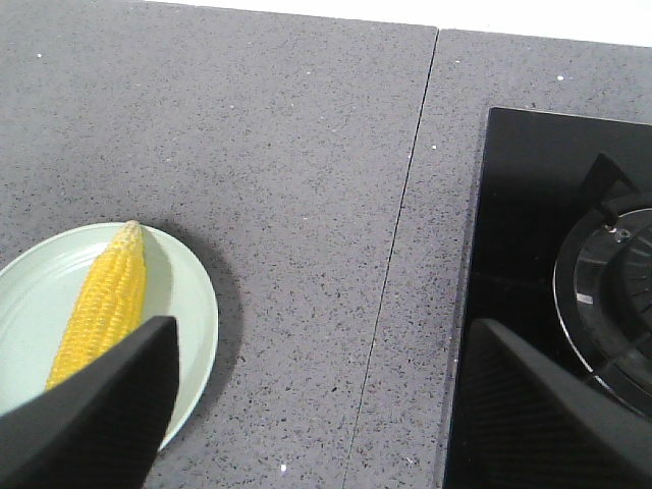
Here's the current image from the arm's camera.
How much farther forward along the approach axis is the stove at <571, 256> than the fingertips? 0.239m
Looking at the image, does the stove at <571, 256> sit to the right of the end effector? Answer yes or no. Yes
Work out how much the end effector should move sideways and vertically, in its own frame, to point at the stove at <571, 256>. Right by 0.183m and down by 0.084m
